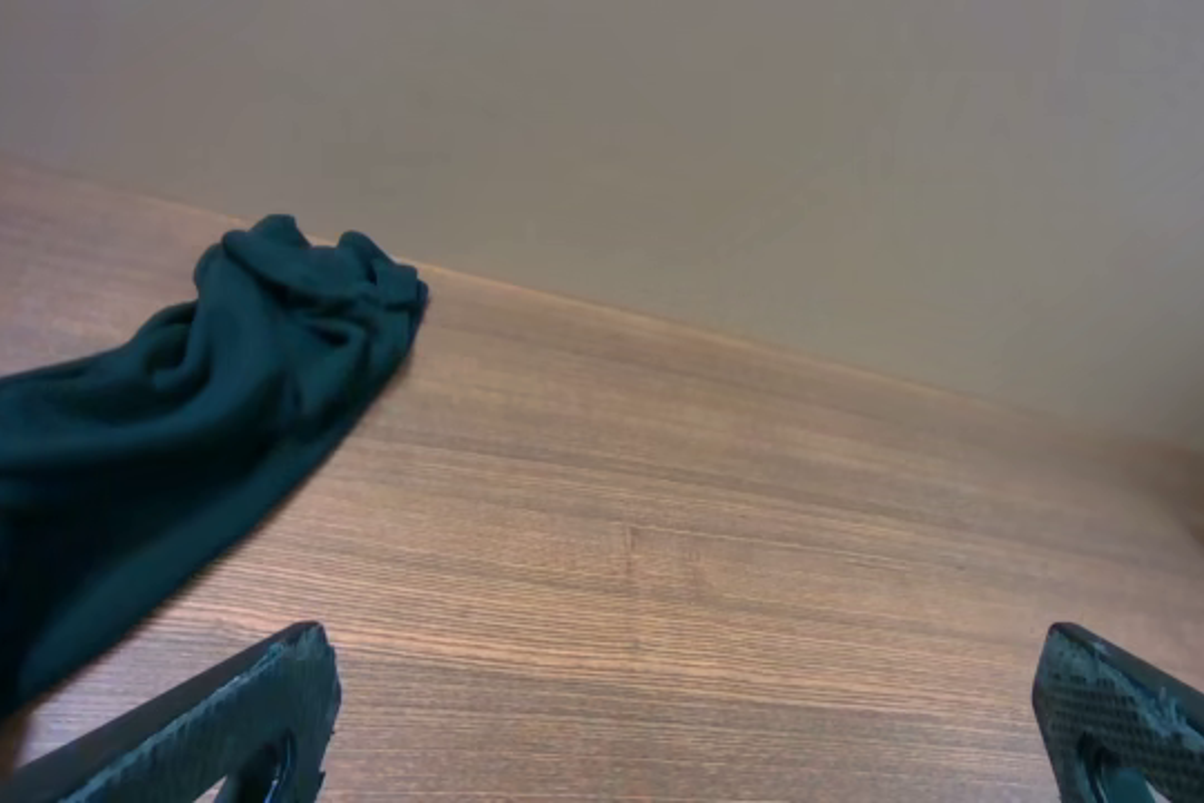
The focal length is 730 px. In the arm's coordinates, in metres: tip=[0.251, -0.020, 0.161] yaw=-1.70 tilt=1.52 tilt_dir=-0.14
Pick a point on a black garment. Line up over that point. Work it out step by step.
Black garment: at (148, 442)
Going straight down, the gripper lands: below the picture
Offset right in the picture ~ -0.176 m
Offset up in the picture ~ 0.165 m
Picture right, in the arm's axes = (cos(yaw), sin(yaw)) = (cos(-1.70), sin(-1.70)) = (-0.129, -0.992)
Picture up, in the arm's axes = (-sin(yaw), cos(yaw)) = (0.992, -0.129)
Move = offset right * picture right + offset up * picture up = -0.176 * (-0.129, -0.992) + 0.165 * (0.992, -0.129) = (0.186, 0.153) m
Goal = tip + move = (0.251, -0.020) + (0.186, 0.153) = (0.437, 0.133) m
Length of the move = sqrt(0.186**2 + 0.153**2) = 0.241 m
Lined up already (within 0.02 m)? 0.241 >= 0.02, so no
